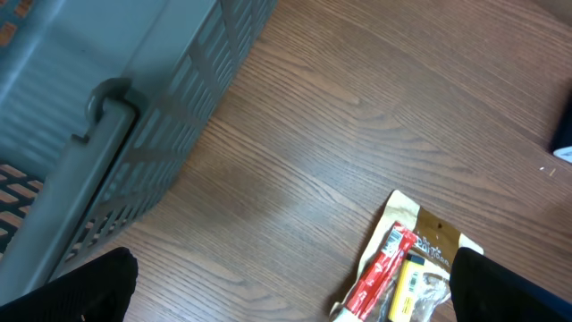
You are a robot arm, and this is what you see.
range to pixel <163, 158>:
25.1 cm
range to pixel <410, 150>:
40.0 cm
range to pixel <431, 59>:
40.5 cm
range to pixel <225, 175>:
38.1 cm
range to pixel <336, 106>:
39.4 cm
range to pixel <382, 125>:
39.8 cm
